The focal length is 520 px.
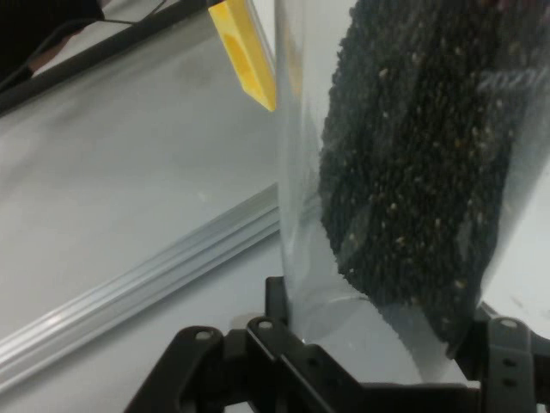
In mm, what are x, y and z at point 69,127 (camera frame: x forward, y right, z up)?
(1626, -640, 243)

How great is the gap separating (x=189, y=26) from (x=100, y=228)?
1120 mm

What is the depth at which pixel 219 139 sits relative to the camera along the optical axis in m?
1.305

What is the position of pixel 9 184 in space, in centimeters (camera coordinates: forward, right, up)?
(145.1, -73.4, 5.9)

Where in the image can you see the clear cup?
[412,172]

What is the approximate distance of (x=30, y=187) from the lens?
140.7 centimetres

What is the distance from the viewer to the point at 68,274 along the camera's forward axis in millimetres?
1075

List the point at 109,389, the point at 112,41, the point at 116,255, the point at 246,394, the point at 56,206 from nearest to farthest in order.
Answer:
the point at 246,394, the point at 112,41, the point at 109,389, the point at 116,255, the point at 56,206

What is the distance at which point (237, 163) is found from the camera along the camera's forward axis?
1205mm

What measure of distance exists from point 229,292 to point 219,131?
0.561 m

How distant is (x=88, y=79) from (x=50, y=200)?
0.736 m

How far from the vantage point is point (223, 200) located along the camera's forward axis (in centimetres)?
111.6

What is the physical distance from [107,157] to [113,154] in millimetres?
16

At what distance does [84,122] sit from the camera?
1624mm

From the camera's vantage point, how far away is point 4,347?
0.888 meters

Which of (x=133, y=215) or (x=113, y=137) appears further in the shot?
(x=113, y=137)

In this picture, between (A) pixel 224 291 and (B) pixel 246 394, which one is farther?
(A) pixel 224 291

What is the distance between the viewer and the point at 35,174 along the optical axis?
1455mm
